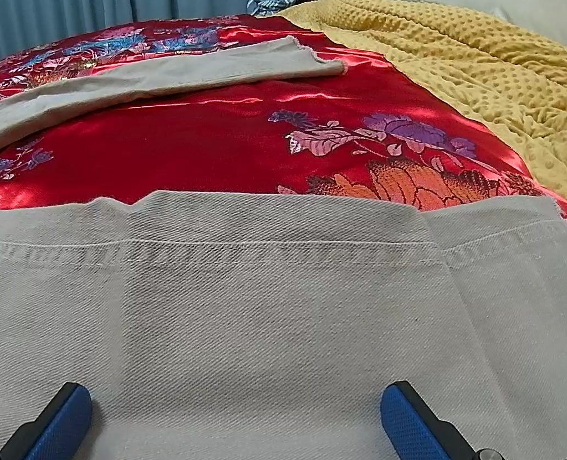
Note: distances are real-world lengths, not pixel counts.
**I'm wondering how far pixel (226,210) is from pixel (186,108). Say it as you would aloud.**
Sixteen centimetres

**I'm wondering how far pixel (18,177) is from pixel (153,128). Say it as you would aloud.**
Eleven centimetres

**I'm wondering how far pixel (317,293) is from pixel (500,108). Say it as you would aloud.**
Forty-eight centimetres

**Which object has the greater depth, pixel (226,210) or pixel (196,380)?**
Pixel (226,210)

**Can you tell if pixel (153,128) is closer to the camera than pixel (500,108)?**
Yes

